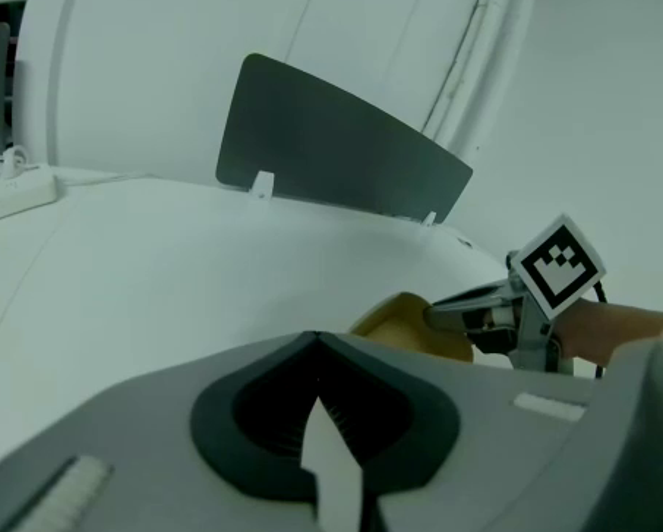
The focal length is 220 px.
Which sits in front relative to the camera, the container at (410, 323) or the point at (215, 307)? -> point at (215, 307)
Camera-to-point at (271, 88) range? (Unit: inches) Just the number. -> 11.1
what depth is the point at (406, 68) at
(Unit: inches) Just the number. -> 17.8
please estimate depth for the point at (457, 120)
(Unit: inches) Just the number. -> 21.1
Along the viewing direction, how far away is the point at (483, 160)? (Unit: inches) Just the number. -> 29.1
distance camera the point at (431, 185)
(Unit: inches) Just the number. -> 24.8
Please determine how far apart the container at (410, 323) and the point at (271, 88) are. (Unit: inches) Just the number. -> 16.3
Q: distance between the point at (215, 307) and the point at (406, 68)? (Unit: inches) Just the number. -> 28.2
